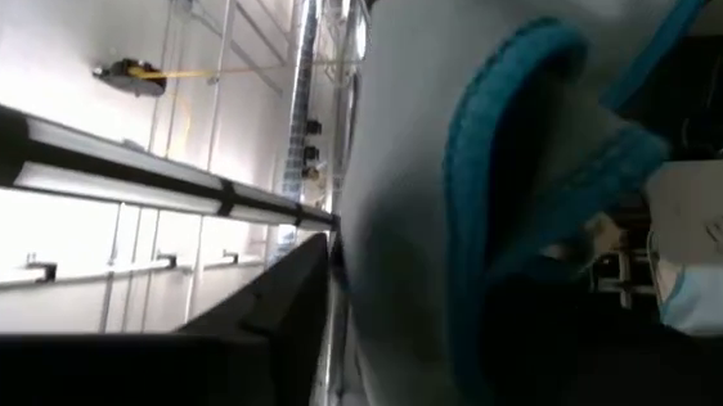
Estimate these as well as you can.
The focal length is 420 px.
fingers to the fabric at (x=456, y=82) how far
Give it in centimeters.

about 4.8 cm

